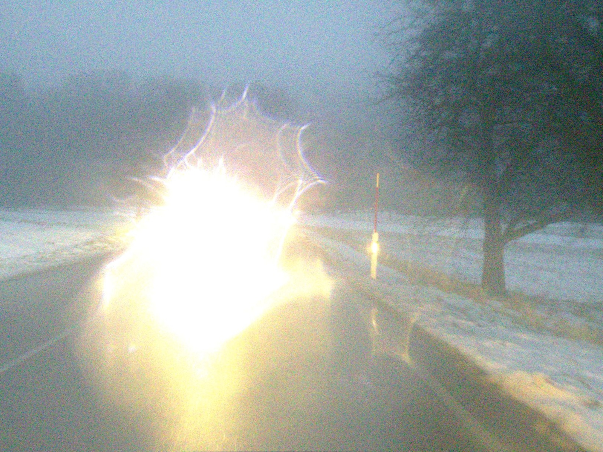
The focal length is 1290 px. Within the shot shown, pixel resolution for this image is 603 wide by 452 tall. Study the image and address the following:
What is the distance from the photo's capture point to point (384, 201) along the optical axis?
2756 centimetres

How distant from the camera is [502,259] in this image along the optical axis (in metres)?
32.1

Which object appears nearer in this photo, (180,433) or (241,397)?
(180,433)

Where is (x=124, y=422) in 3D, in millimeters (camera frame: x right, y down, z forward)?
(-1271, 1401, 9241)

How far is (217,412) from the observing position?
9.81 meters

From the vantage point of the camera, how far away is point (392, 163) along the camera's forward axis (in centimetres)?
2761

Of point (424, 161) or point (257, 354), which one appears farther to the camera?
point (424, 161)

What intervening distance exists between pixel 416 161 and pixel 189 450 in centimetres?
2563

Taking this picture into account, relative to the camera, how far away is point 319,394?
1059cm

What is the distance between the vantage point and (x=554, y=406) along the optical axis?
985 centimetres

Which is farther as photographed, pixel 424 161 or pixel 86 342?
pixel 424 161

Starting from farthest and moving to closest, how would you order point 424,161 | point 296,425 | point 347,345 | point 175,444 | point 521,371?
point 424,161, point 347,345, point 521,371, point 296,425, point 175,444

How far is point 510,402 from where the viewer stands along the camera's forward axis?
10.4 meters

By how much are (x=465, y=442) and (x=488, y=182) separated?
23.5 m

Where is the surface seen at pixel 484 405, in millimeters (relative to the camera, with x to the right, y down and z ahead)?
(1452, 1416, 10313)

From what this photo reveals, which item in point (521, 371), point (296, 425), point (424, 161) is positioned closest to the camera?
point (296, 425)

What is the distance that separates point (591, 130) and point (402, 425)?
9.57 metres

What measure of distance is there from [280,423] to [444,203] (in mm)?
20166

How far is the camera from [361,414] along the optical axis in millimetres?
9704

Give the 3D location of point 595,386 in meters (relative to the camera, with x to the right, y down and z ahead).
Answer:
(2.50, 1.36, 11.03)

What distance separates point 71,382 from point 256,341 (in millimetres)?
3845

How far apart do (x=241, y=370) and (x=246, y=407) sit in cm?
235

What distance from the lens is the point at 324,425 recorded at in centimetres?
924
